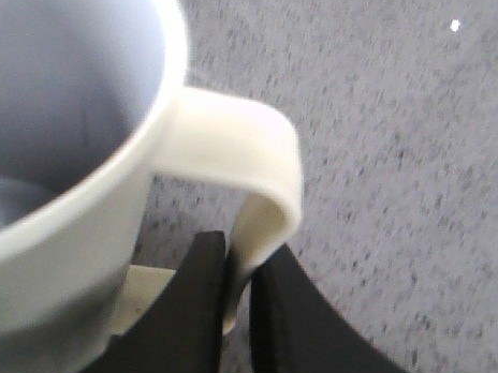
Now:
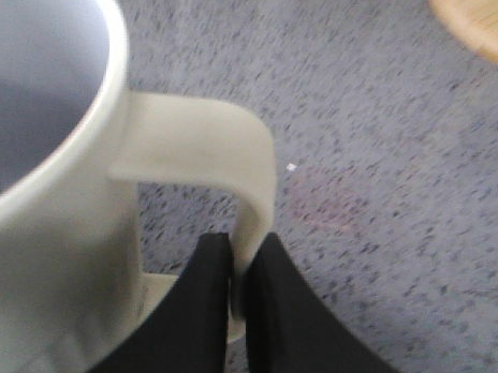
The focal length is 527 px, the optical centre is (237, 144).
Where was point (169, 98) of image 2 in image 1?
moved
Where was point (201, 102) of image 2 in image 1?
moved
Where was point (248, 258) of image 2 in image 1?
on the gripper
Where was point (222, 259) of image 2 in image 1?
on the gripper
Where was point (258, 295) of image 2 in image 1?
on the gripper
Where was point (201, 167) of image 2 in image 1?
moved
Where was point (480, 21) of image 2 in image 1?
out of view
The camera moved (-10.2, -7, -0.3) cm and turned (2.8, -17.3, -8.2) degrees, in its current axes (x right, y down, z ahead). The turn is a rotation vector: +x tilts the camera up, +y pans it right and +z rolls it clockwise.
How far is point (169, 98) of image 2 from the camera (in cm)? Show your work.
Same point in image 1: it moved, so can't triangulate
Depth ≈ 8.3 cm
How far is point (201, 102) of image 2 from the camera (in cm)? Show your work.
Same point in image 1: it moved, so can't triangulate
Depth ≈ 8.4 cm
